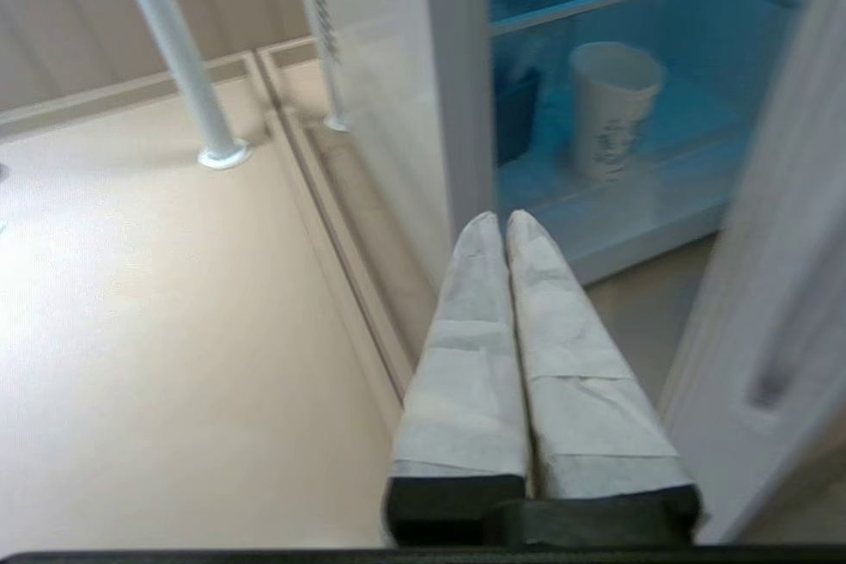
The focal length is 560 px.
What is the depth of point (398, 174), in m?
0.451
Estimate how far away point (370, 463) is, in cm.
38.9
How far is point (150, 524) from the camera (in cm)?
37.0
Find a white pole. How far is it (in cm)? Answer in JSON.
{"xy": [223, 154], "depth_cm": 65.0}
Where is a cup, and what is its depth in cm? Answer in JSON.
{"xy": [605, 150], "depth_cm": 47.5}
